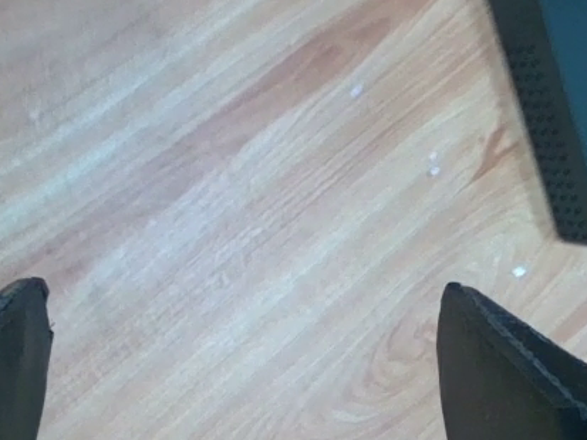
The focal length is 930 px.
- how far away is point 448,34 from the camera in this shot
(A) 62.9 cm
(B) 30.9 cm
(C) 261.6 cm
(D) 128.3 cm
- B
- the depth at point 60,111?
(A) 13.6 cm
(B) 44.7 cm
(C) 81.1 cm
(D) 24.7 cm
- D
- Please report the distance between the lens and point 297,124.
(A) 80.7 cm
(B) 28.4 cm
(C) 47.8 cm
- B
- Estimate the camera's range to point 253,138.
(A) 15.9 cm
(B) 5.2 cm
(C) 9.1 cm
(D) 27.7 cm
- D
